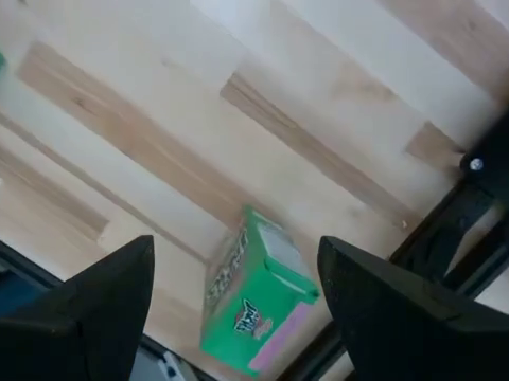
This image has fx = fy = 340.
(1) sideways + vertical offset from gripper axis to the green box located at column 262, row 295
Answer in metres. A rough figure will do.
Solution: Right: 0.02 metres, down: 0.07 metres
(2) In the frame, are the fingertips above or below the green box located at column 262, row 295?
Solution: Above
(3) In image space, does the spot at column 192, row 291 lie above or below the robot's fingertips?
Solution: Below
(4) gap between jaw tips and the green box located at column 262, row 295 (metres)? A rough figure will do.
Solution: Around 0.10 metres
